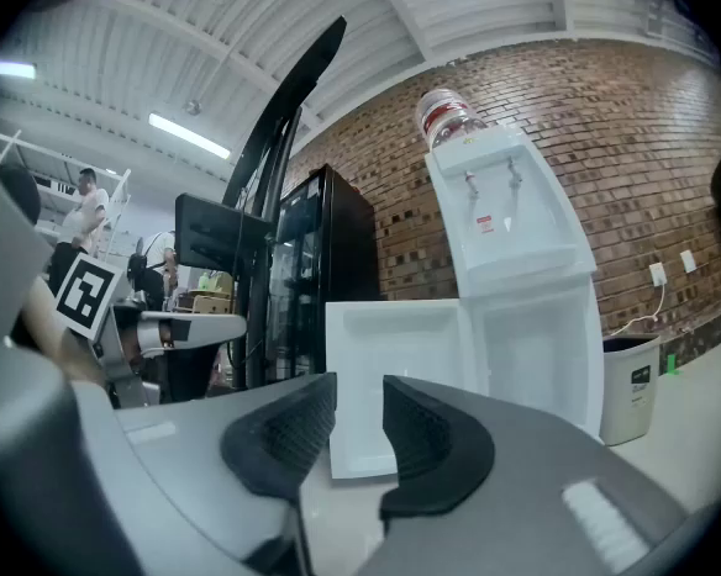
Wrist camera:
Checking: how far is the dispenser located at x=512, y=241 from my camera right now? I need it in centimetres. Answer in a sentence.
The dispenser located at x=512, y=241 appears at a camera distance of 33.7 cm.
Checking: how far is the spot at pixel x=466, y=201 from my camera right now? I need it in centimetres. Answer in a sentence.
The spot at pixel x=466, y=201 appears at a camera distance of 41.3 cm.
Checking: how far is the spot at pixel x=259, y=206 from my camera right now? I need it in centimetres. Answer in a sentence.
The spot at pixel x=259, y=206 appears at a camera distance of 65.3 cm.
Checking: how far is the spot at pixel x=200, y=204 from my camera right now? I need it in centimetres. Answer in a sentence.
The spot at pixel x=200, y=204 appears at a camera distance of 33.1 cm.
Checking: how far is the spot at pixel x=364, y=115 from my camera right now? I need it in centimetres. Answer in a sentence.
The spot at pixel x=364, y=115 appears at a camera distance of 131.8 cm.
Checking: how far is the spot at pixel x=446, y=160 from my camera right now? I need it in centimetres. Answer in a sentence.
The spot at pixel x=446, y=160 appears at a camera distance of 42.3 cm.
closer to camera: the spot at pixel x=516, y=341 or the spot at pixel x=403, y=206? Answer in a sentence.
Out of the spot at pixel x=516, y=341 and the spot at pixel x=403, y=206, closest to the camera is the spot at pixel x=516, y=341.
